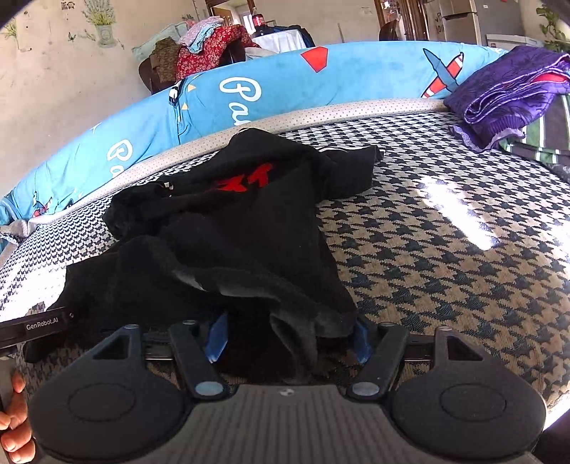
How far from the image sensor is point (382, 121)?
435 mm

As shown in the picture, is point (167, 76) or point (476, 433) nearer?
point (476, 433)

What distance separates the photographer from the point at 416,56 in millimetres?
431

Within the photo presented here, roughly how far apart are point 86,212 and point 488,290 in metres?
0.699

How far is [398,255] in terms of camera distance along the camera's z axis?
7.67 inches

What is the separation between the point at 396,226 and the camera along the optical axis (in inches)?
8.73

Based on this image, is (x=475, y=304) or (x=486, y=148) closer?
(x=475, y=304)

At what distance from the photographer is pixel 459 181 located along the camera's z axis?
24.9cm

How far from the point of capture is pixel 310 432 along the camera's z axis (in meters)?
0.044

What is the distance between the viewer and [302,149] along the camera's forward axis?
281mm

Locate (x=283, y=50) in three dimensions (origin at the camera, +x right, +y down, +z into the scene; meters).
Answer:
(-0.017, -1.277, 1.381)

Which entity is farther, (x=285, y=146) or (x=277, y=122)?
(x=277, y=122)

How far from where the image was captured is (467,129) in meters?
0.296

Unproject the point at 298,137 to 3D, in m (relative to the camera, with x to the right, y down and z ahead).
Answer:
(0.021, -0.196, 0.446)

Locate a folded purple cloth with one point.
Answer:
[506, 96]

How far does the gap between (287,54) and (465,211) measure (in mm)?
477

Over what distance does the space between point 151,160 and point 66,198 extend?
0.310m

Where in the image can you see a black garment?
(232,232)

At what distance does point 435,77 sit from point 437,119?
0.166 metres
